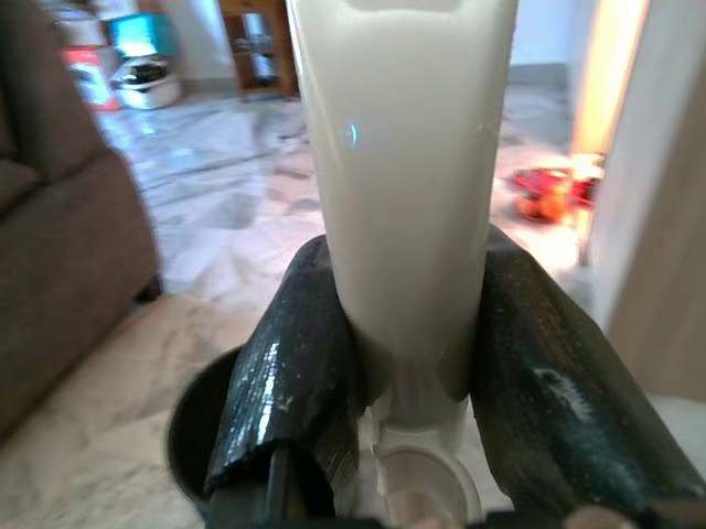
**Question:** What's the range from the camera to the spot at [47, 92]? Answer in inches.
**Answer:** It's 36.1 in away.

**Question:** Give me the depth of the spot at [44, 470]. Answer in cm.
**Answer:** 93.8 cm from the camera.

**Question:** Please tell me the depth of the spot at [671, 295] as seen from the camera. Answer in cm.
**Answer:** The camera is 78.5 cm from the spot at [671, 295].

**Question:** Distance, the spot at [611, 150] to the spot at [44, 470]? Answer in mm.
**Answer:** That's roughly 1415 mm.

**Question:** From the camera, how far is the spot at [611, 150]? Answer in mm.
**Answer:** Depth: 1014 mm.

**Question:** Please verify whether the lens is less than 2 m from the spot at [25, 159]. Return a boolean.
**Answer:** True

